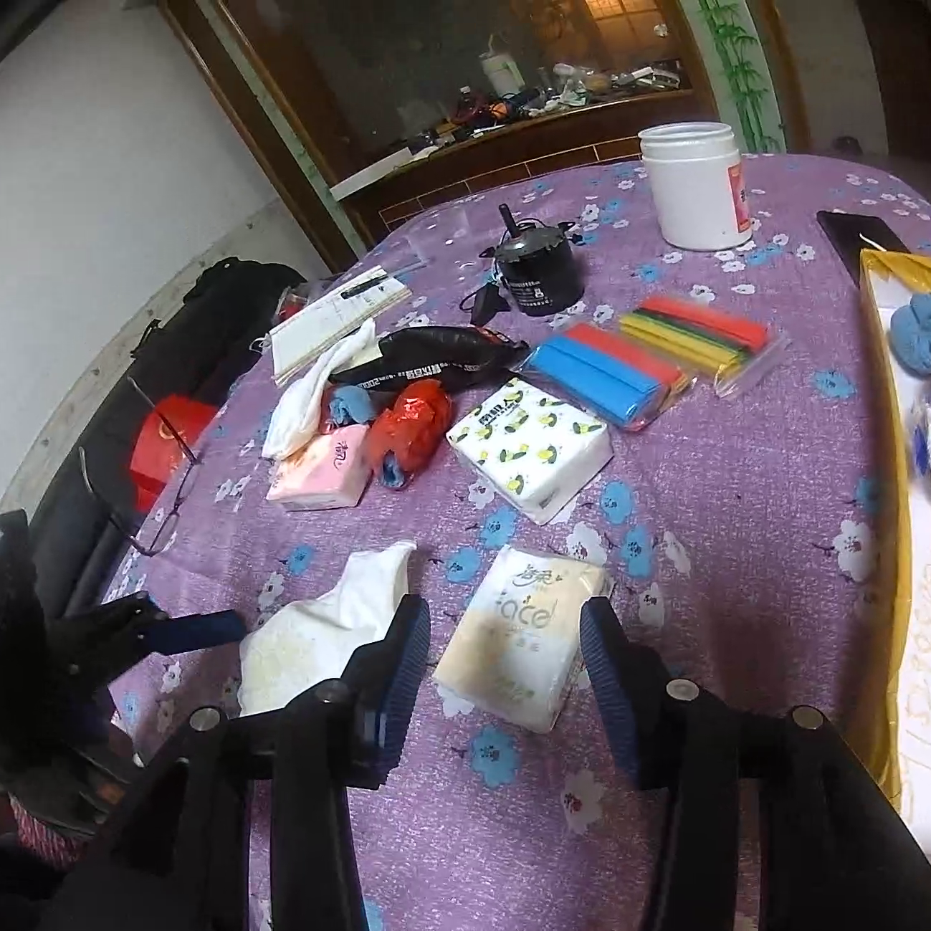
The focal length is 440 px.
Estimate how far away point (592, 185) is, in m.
0.473
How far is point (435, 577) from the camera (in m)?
0.206
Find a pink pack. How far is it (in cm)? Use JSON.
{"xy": [320, 470], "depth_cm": 26.0}
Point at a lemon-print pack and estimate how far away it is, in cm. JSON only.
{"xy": [531, 449], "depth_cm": 19.9}
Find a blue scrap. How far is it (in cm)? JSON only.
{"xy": [352, 406], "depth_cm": 27.2}
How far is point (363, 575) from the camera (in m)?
0.196
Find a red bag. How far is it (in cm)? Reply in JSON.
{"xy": [413, 423], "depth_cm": 23.9}
